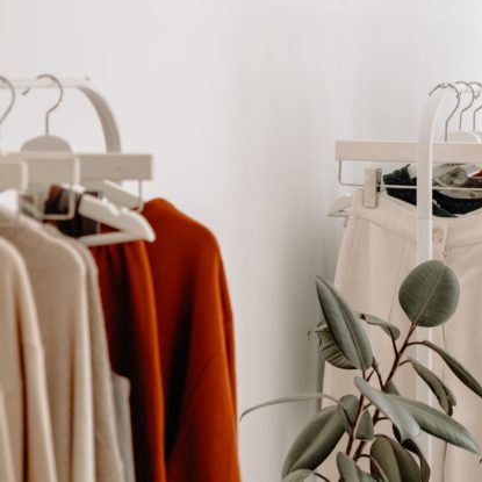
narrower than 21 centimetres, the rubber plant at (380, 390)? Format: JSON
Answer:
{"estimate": false}
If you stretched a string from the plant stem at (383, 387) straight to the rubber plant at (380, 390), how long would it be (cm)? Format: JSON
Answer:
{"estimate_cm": 3.3}
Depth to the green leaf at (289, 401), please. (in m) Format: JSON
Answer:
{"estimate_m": 2.564}
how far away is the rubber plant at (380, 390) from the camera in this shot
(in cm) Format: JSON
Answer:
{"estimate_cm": 256.1}
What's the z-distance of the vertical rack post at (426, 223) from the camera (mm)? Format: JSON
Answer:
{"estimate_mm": 2791}
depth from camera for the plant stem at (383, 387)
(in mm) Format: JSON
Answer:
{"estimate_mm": 2593}
